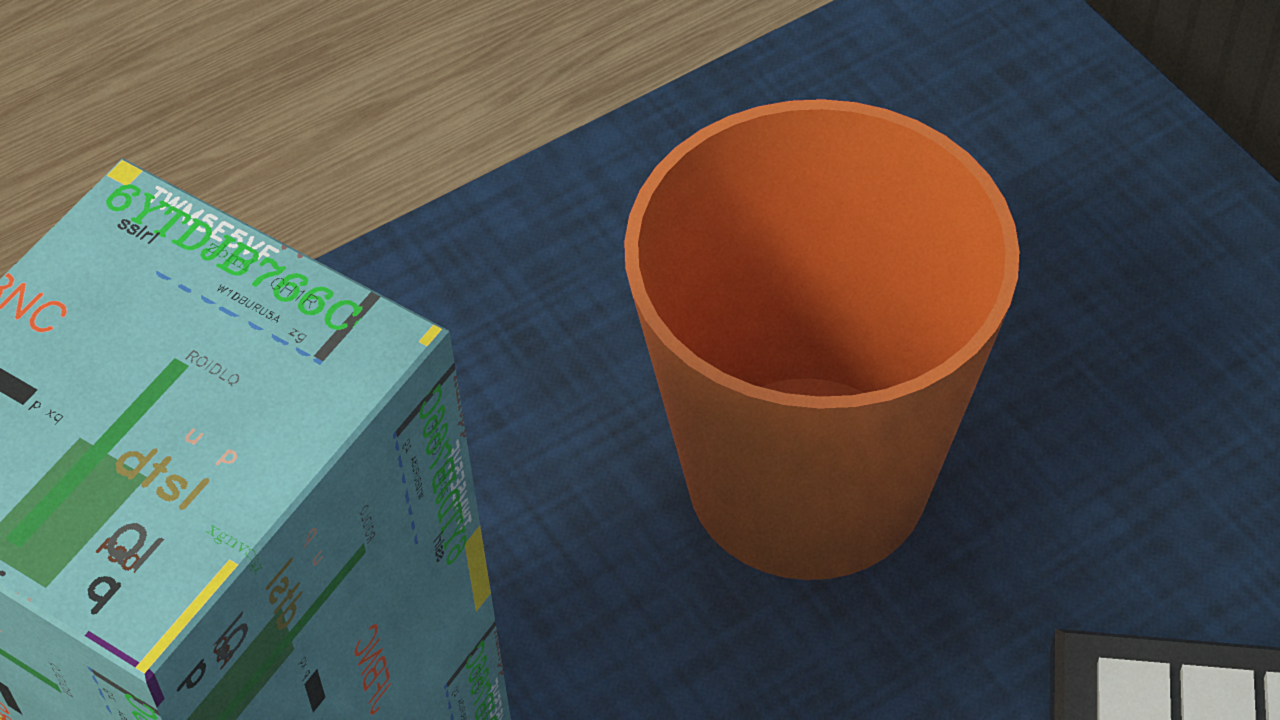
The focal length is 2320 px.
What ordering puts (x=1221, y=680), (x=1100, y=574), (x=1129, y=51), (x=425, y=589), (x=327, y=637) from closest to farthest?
(x=327, y=637) → (x=425, y=589) → (x=1221, y=680) → (x=1100, y=574) → (x=1129, y=51)

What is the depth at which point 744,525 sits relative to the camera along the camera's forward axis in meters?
0.550

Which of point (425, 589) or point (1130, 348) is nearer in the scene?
point (425, 589)

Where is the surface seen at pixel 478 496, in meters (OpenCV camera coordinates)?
(-0.041, 0.034, 0.585)

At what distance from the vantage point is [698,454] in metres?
0.533

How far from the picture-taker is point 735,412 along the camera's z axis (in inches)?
19.58

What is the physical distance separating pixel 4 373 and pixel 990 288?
9.34 inches

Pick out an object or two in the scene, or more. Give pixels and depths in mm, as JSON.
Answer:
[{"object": "cup", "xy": [819, 307], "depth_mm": 579}]

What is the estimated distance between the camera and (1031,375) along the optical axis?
602 mm

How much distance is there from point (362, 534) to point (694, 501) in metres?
0.206

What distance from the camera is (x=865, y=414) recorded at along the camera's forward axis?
0.489 metres

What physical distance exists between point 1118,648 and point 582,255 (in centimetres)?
18.3

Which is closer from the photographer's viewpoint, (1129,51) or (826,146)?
(826,146)

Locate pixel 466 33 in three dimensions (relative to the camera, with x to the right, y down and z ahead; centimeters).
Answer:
(-11.3, -21.4, 151.5)

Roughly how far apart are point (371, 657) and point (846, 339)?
0.218 meters

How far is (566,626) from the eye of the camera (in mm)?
562

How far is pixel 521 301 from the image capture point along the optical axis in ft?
2.035

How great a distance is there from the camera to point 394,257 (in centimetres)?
63.0
